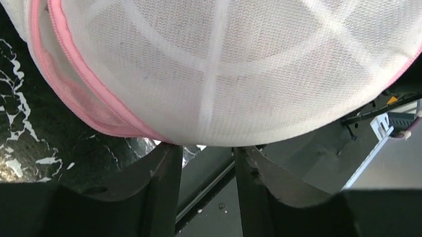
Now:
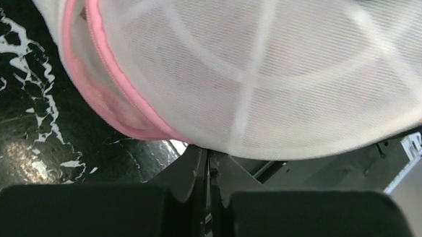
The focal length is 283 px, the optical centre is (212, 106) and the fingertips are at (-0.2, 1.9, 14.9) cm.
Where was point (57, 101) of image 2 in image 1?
[28, 98]
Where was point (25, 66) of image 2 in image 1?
out of view
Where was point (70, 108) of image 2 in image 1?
[42, 105]
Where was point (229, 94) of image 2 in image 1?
[193, 83]
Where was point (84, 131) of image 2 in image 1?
[59, 127]
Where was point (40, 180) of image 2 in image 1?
[15, 178]
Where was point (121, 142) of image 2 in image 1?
[97, 136]
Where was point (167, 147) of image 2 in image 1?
[144, 139]
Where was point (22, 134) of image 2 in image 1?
out of view
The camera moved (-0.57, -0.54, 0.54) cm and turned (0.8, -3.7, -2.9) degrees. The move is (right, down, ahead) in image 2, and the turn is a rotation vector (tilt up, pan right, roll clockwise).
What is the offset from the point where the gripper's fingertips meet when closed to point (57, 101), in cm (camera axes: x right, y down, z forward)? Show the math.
In image 1: (28, 98)
Lens distortion: small
Corrected for the turn = (28, 98) rotated by (-0.8, 3.7, 2.9) degrees = (54, 94)
Shift in y = 94 − 101 = -7 px, too small to triangulate
Depth ≈ 20.3 cm
Right of the camera ≈ -11.3 cm
Down from the camera ≈ -0.3 cm
Offset = (right, down, depth) − fingertips = (-11.3, -0.3, 20.3) − (-0.2, 1.9, 14.9) = (-11.1, -2.2, 5.4) cm
Is that point where the fingertips would close? no
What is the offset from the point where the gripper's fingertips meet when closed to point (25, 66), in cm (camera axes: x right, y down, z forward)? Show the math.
In image 1: out of view, so can't triangulate
Depth ≈ 19.5 cm
Right of the camera ≈ -13.1 cm
Down from the camera ≈ -2.8 cm
Offset = (right, down, depth) − fingertips = (-13.1, -2.8, 19.5) − (-0.2, 1.9, 14.9) = (-12.9, -4.7, 4.6) cm
Is that point where the fingertips would close? no
